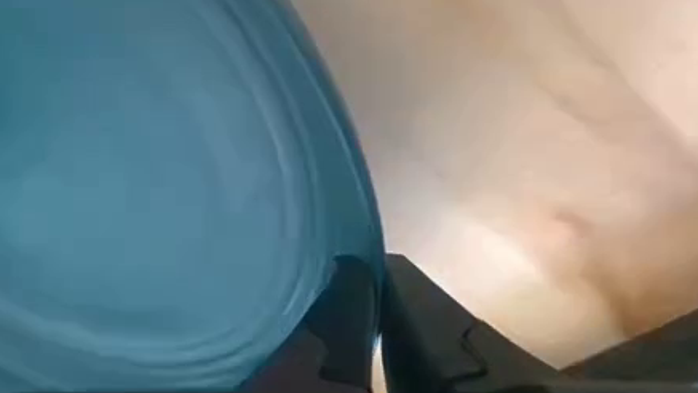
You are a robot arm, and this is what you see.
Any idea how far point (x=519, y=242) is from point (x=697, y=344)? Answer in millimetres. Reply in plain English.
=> The distance separating point (x=519, y=242) and point (x=697, y=344) is roughly 56 mm.
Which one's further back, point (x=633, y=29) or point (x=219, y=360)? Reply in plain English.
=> Between point (x=219, y=360) and point (x=633, y=29), the one that lies farther from the camera is point (x=219, y=360).
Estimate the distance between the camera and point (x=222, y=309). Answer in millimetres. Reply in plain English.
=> The distance from the camera to point (x=222, y=309) comes out to 143 mm.
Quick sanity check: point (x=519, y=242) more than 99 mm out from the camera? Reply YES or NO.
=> YES
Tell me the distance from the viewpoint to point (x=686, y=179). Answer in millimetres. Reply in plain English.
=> From where the picture was taken, point (x=686, y=179) is about 131 mm away.
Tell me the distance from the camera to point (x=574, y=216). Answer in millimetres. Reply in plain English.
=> The camera is separated from point (x=574, y=216) by 142 mm.
